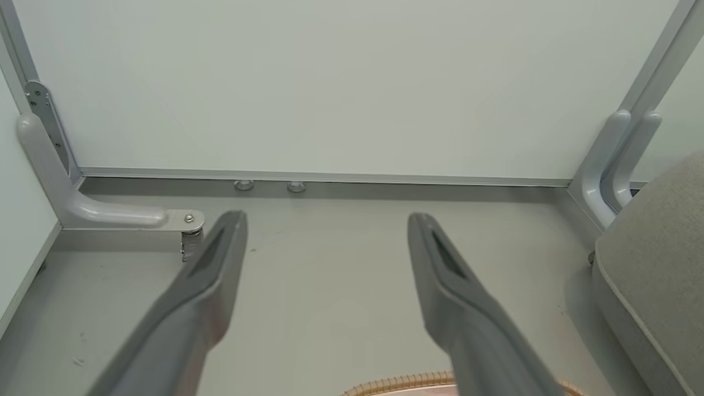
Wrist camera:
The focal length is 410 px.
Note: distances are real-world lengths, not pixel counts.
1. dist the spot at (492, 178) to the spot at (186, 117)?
56.6 cm
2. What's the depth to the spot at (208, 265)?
8.5 cm
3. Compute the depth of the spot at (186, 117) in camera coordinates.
62.0 cm
